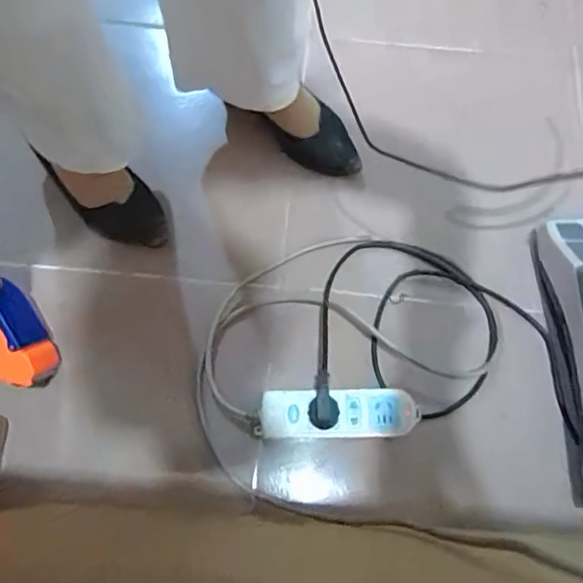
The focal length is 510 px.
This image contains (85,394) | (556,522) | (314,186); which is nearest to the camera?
(556,522)

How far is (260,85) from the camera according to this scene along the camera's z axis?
0.572 meters

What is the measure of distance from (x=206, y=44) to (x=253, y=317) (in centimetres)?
30.6

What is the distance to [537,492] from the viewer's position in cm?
56.6

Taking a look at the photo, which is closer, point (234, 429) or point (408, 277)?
point (234, 429)

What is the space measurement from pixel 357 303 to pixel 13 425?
417 millimetres

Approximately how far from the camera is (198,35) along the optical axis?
0.525 m

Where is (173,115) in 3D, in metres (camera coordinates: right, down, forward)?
(-0.221, -0.331, 0.967)

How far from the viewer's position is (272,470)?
1.845 ft

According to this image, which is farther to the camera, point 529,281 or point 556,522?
point 529,281

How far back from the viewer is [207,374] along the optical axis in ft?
1.963

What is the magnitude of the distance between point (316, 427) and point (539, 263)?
34.2 cm

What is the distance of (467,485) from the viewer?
0.575 metres

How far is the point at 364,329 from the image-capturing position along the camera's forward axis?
1.997ft

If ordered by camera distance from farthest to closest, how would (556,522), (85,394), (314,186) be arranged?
(314,186), (85,394), (556,522)

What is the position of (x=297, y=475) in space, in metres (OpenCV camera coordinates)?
(0.007, 0.201, 0.561)

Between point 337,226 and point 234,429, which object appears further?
point 337,226

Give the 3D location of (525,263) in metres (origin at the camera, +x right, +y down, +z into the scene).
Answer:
(0.298, -0.036, 0.653)

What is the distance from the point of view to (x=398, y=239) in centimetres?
65.8

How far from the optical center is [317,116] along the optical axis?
664mm

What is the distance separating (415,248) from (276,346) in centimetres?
21.7

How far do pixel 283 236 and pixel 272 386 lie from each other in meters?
0.191

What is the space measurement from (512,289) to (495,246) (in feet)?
0.205
